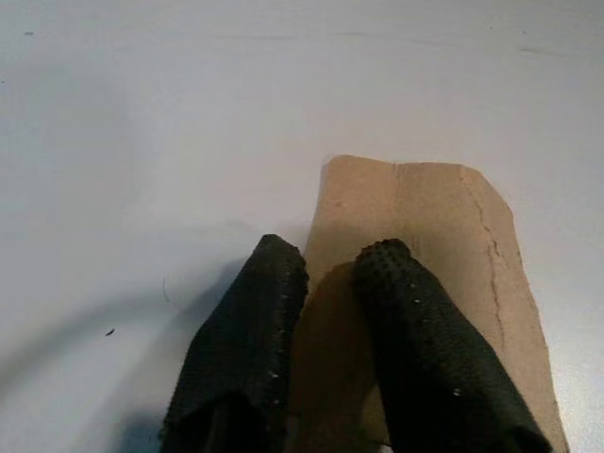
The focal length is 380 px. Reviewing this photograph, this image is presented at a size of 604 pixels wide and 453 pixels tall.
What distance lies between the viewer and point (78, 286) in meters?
0.107

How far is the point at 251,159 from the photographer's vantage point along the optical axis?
0.450ft

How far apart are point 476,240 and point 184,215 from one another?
0.295 feet

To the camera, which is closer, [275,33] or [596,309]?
[596,309]

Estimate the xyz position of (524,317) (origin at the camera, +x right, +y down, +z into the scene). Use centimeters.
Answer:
(6.1, 2.6, 10.3)

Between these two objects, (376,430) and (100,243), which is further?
(100,243)

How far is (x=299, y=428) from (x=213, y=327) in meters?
0.036

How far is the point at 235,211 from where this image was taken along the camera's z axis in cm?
12.5

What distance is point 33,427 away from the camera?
0.087 metres

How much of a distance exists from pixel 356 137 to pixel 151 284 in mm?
88

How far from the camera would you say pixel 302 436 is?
83 millimetres

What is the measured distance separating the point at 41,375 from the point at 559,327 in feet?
0.444

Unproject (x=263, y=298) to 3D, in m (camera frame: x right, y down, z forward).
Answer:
(-0.007, 0.014, 0.070)

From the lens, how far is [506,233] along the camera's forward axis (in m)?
0.118

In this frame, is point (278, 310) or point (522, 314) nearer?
point (278, 310)

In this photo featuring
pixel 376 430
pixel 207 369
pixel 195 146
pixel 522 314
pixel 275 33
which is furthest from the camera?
pixel 275 33

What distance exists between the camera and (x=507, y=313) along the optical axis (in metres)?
0.101

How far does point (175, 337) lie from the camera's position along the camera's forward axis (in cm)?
10.1

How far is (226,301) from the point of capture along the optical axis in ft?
0.236

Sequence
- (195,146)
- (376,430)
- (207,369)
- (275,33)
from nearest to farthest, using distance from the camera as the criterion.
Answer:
(207,369) < (376,430) < (195,146) < (275,33)

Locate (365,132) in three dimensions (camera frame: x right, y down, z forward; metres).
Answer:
(0.025, -0.034, 0.146)
